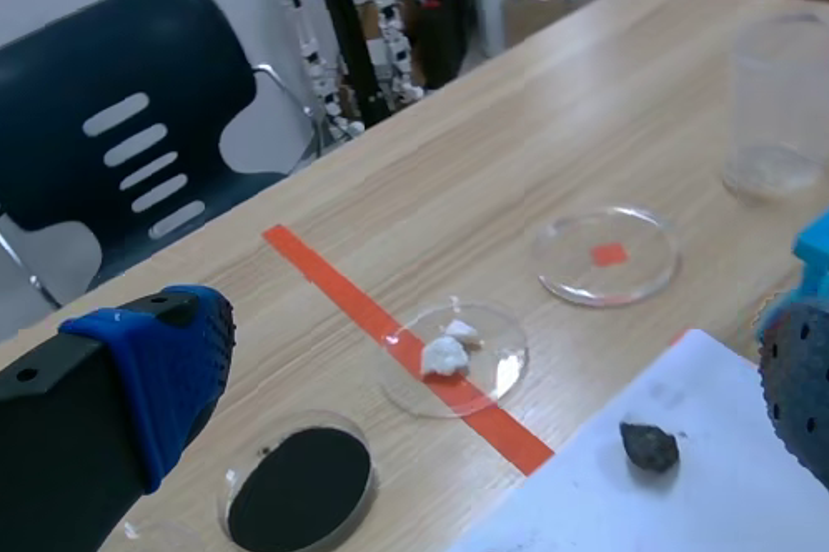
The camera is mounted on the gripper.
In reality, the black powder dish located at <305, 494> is 82 mm wide.
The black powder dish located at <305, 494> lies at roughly 347 mm from the camera.
